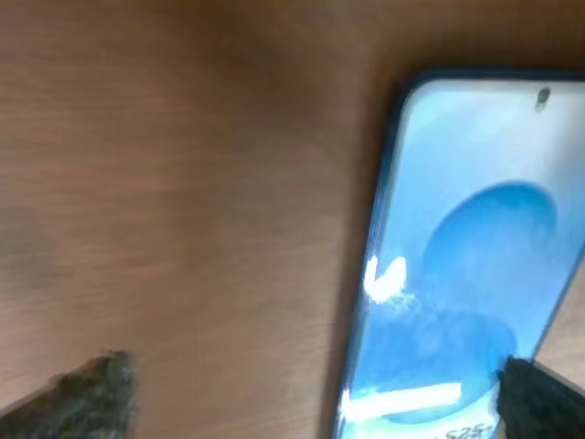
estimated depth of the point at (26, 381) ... 4.9 inches
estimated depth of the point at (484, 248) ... 5.1 inches
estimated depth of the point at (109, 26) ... 3.4 inches
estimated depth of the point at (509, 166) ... 4.6 inches
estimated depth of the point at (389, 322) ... 5.4 inches
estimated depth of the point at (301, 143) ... 4.2 inches
